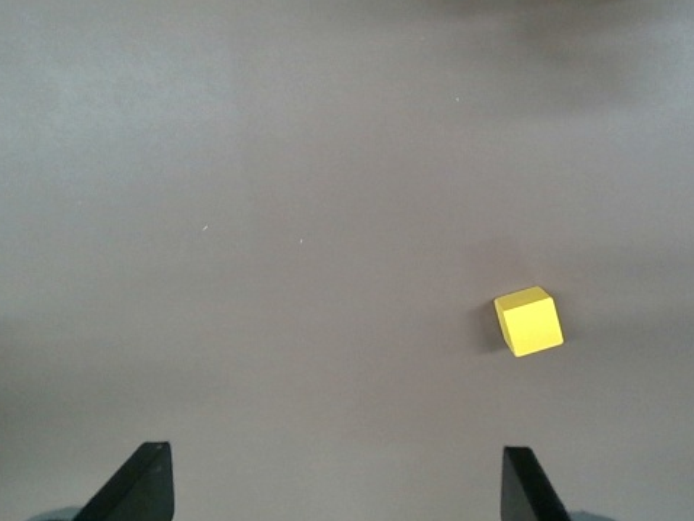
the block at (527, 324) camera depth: 538 mm
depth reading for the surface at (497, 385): 603 mm
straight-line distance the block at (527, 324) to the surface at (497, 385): 99 mm
